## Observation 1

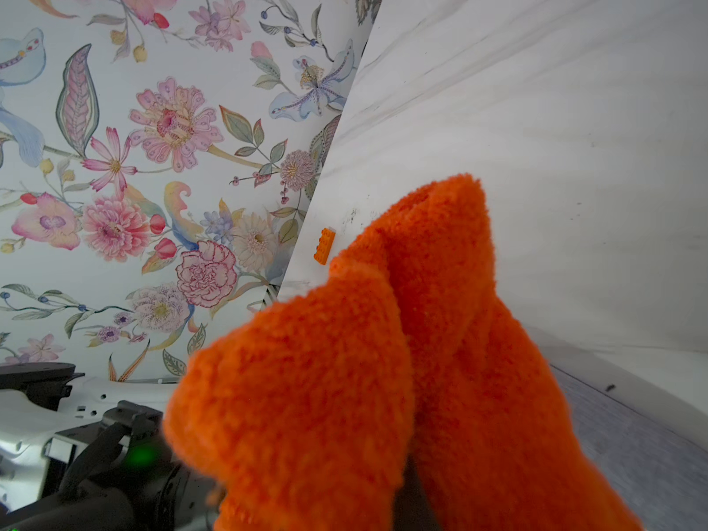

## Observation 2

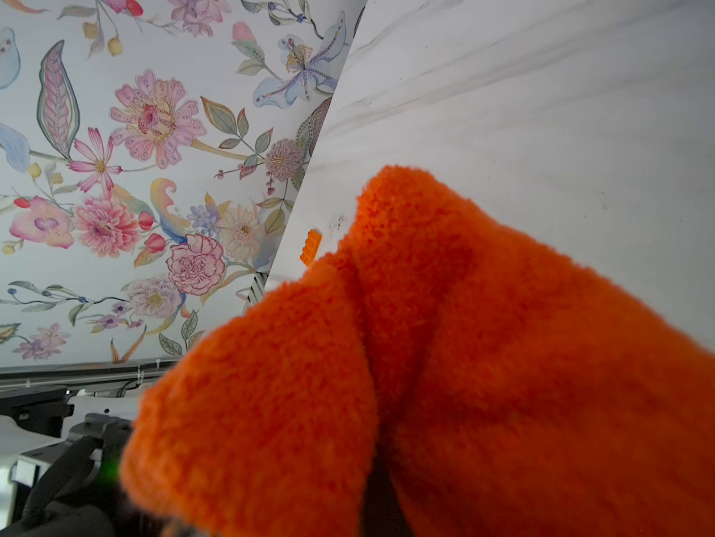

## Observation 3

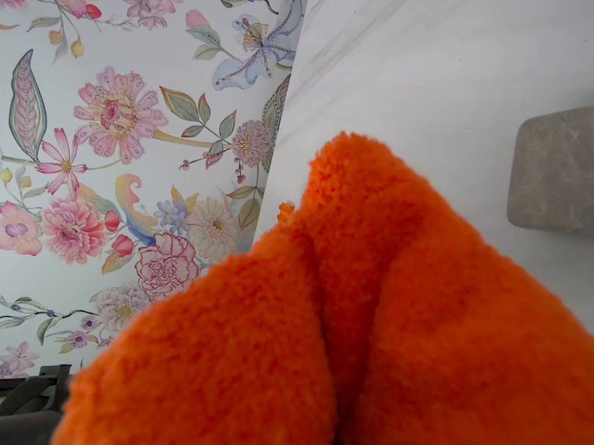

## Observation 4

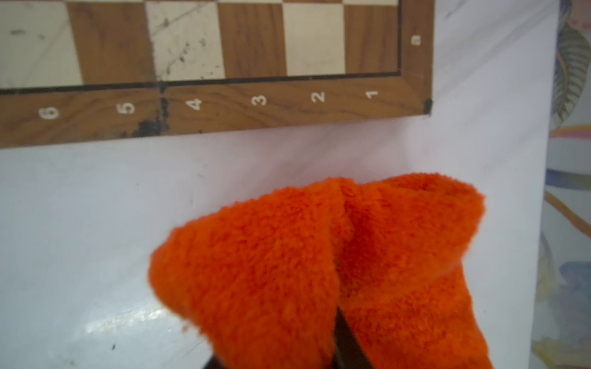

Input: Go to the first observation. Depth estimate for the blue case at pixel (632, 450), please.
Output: Roughly 194 mm.
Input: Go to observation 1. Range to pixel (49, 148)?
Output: Roughly 490 mm.
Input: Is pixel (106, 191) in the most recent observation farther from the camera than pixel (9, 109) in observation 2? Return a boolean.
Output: False
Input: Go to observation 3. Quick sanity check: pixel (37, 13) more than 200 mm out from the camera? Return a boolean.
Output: True
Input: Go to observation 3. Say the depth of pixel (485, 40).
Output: Roughly 295 mm.
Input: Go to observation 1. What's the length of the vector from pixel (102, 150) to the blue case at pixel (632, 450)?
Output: Roughly 770 mm.
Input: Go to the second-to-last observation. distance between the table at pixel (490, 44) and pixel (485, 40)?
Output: Roughly 8 mm.
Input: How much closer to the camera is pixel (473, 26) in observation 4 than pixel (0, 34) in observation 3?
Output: 392 mm.
